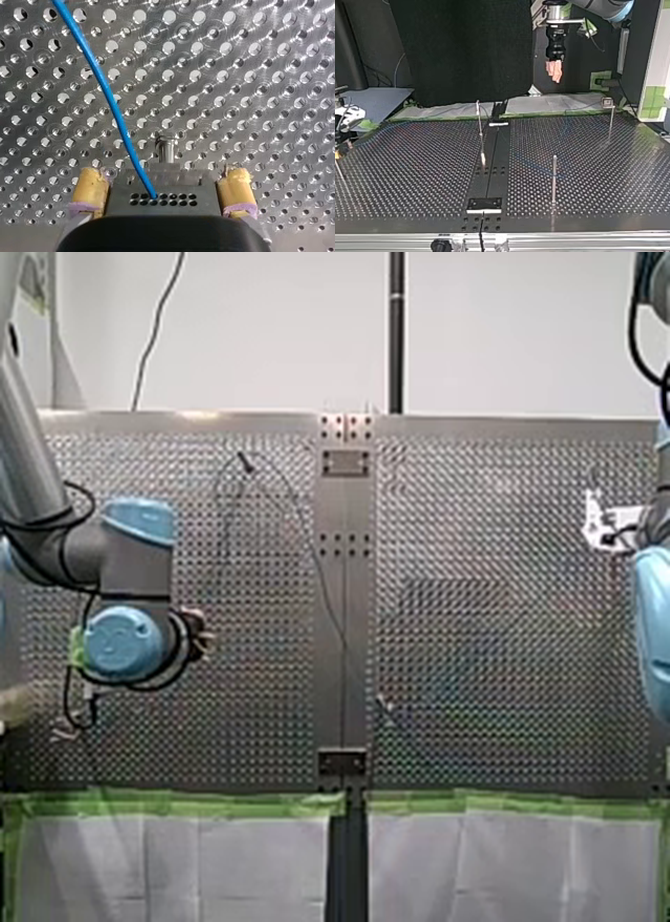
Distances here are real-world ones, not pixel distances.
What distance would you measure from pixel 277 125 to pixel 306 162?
46mm

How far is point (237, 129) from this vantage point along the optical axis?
252mm

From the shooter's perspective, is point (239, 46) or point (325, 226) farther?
point (325, 226)

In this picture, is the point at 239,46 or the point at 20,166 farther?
the point at 20,166

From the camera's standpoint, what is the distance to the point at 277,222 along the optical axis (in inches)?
11.76

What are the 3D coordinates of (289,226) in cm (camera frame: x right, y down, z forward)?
(11.6, 9.5, 30.1)

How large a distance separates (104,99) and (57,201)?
116 millimetres

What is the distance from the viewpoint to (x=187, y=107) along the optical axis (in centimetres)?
24.3

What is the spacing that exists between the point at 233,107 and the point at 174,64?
57 mm

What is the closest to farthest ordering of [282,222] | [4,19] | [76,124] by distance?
[4,19], [76,124], [282,222]

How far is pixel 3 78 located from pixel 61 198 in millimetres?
119

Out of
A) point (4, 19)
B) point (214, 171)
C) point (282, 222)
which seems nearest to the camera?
point (4, 19)

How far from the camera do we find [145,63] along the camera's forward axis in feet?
0.74

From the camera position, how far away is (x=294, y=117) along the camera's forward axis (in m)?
0.25

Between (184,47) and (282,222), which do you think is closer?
(184,47)

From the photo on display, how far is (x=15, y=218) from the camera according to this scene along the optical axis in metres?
0.30

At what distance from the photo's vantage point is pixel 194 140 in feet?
0.84

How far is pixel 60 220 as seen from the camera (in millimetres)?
298

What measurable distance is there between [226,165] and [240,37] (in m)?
0.10

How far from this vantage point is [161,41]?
0.717ft

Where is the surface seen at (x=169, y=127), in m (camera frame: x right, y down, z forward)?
(0.001, 0.001, 0.251)

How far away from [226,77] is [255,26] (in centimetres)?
3.8

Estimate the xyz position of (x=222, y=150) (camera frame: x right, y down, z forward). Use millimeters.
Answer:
(45, 20, 261)
